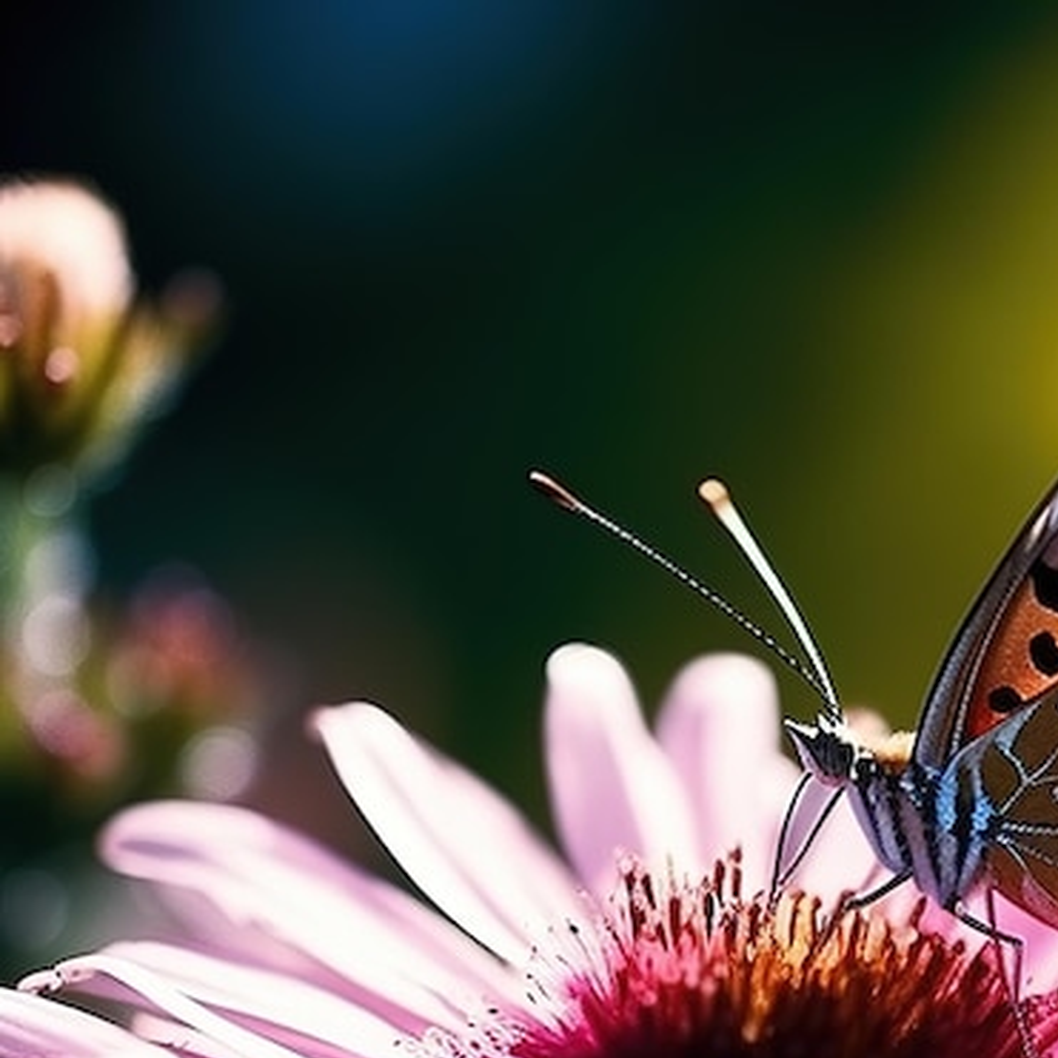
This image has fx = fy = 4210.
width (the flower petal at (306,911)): 0.2 in
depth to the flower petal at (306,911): 7.6 in
